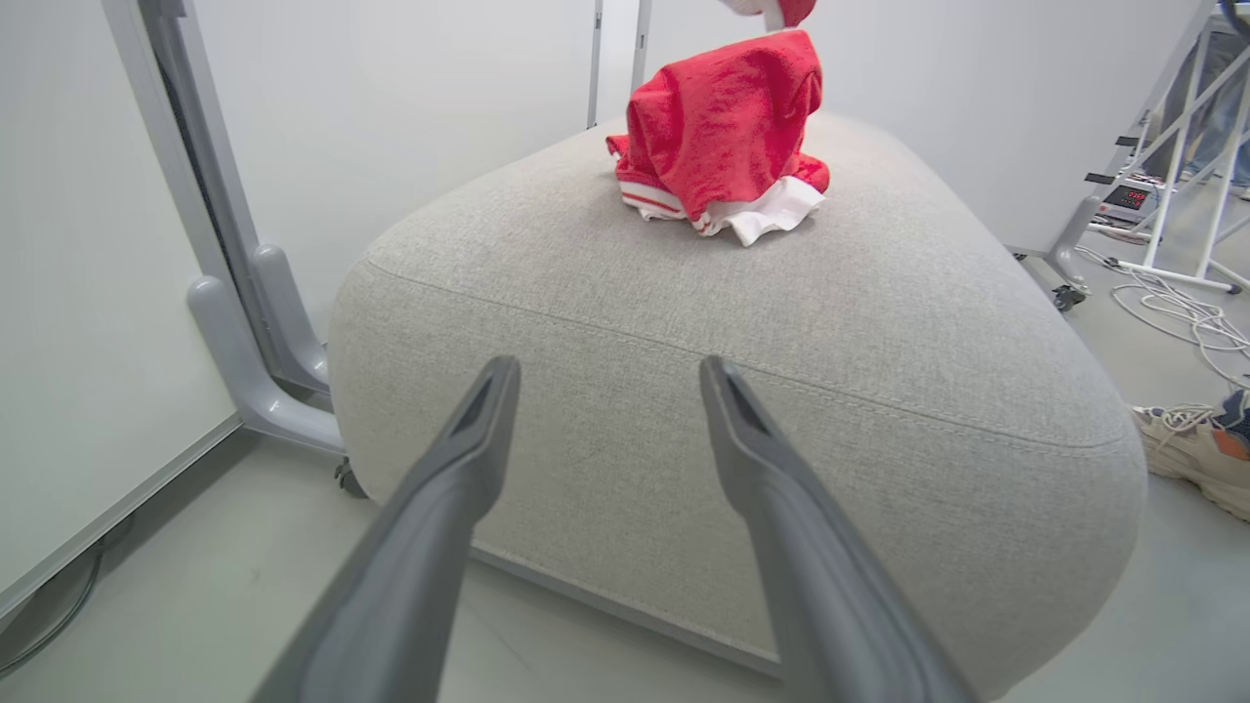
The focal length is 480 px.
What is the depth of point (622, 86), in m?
1.342
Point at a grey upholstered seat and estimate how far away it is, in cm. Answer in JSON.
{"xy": [685, 294], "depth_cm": 28.7}
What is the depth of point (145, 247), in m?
0.404
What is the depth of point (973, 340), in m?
0.266
